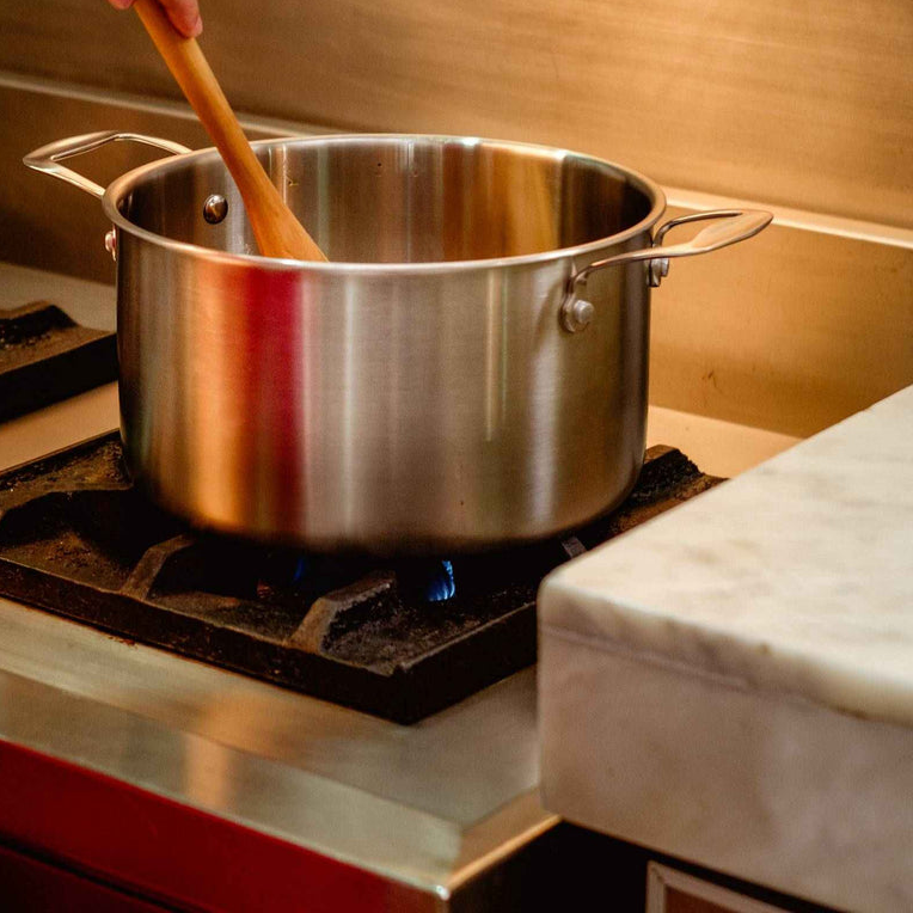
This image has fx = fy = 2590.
(1) Camera distance of the stainless steel pot at column 390, row 336? A rough figure will do.
Solution: That's 1.08 metres.
